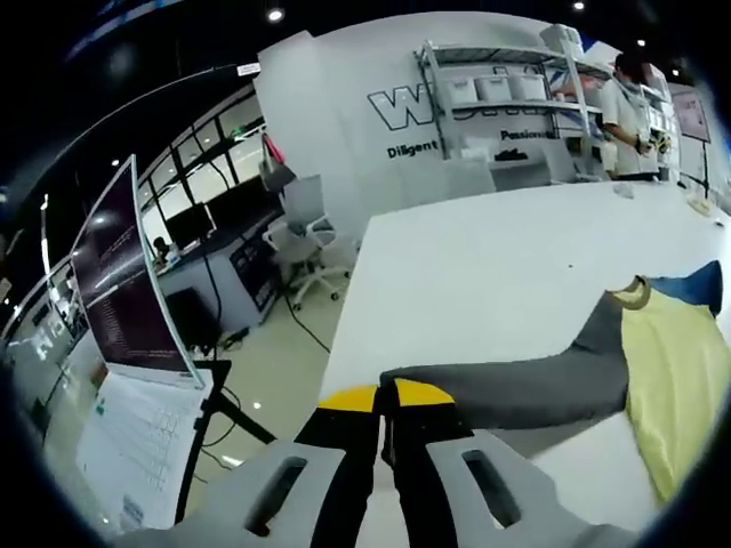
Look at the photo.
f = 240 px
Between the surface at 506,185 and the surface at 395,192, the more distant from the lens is the surface at 395,192.
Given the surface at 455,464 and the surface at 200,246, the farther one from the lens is the surface at 200,246.
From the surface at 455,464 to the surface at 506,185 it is 8 feet.
